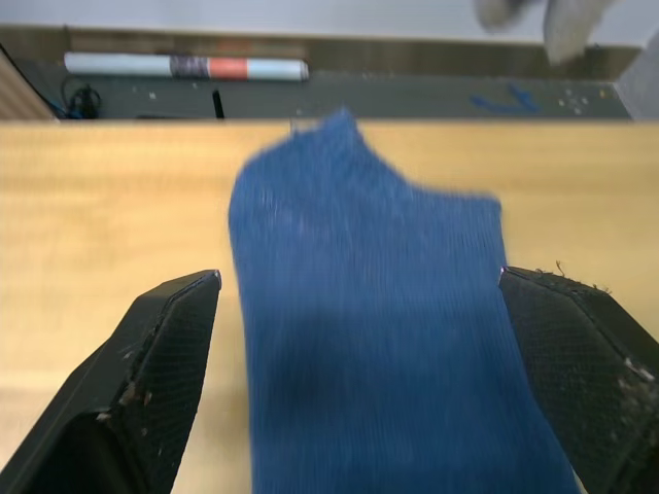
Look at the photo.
the surface at (255, 311) camera distance = 12.8 centimetres.
the white tube near (185, 68) z distance from camera = 94.7 centimetres.
camera proximity the surface at (552, 100) vs the surface at (487, 233) = The surface at (487, 233).
